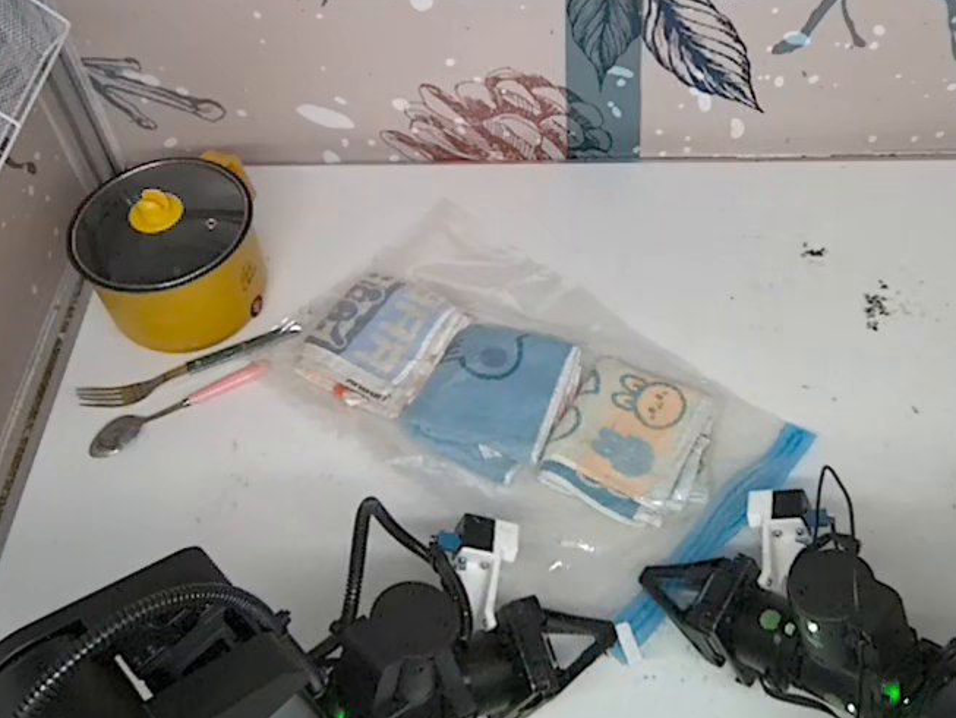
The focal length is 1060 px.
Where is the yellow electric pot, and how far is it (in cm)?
(169, 245), 109.0 cm
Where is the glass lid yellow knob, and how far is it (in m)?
(141, 224), 1.004 m
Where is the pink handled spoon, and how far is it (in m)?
(116, 434), 1.014 m
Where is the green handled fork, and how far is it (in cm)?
(90, 391), 103.4 cm
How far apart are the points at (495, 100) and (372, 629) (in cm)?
67.9
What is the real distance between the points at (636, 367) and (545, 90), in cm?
35.2
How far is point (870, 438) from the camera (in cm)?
99.9
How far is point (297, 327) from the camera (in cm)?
106.4
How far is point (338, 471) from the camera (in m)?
0.989
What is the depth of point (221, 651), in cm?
53.1
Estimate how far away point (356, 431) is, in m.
1.006
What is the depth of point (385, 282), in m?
1.084
